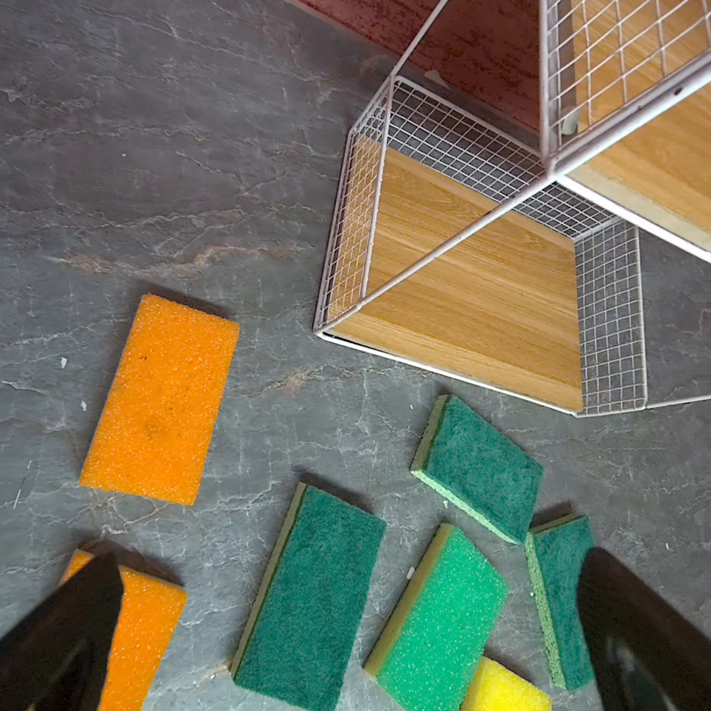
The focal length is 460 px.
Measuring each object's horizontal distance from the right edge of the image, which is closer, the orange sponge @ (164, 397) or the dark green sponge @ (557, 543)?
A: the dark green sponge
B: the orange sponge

A

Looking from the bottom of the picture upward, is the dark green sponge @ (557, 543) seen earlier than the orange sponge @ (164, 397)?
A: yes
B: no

A

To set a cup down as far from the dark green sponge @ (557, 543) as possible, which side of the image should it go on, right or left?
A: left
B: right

A

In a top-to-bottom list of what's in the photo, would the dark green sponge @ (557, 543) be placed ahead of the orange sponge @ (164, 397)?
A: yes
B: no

B

